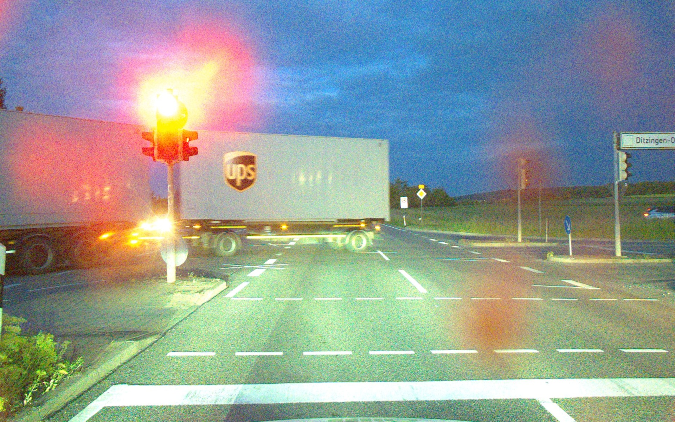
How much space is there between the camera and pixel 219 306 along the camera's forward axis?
8981mm

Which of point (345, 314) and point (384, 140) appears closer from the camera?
point (345, 314)

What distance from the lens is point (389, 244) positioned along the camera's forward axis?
25130 mm

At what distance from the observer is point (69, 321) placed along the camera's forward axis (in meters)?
7.74

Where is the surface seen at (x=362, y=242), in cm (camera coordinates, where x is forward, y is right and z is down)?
(2071, 70, 120)

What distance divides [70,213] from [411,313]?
10.8 metres

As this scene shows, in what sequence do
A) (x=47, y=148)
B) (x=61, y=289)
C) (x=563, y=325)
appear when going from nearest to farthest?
(x=563, y=325)
(x=61, y=289)
(x=47, y=148)

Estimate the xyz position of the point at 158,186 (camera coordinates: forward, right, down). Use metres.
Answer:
(17.56, -5.71, -0.63)

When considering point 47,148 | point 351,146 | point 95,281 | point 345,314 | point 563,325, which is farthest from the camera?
point 351,146

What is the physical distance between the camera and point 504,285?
11.8 metres

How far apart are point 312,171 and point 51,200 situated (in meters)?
8.27

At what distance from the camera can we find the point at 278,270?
47.8 feet

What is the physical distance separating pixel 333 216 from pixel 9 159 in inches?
395

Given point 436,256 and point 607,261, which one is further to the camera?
point 436,256

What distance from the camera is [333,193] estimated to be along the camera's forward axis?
20.0 metres

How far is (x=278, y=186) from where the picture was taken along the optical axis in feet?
63.4

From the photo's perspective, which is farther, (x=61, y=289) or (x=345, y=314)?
(x=61, y=289)

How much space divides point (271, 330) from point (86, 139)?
35.7 feet

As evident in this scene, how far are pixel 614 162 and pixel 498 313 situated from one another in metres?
11.7

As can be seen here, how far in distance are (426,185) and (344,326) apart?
3905cm

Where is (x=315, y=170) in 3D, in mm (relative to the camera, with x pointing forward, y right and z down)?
(19829, -969, -1252)

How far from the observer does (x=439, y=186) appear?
45.8m

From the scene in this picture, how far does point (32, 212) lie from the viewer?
14.4 metres
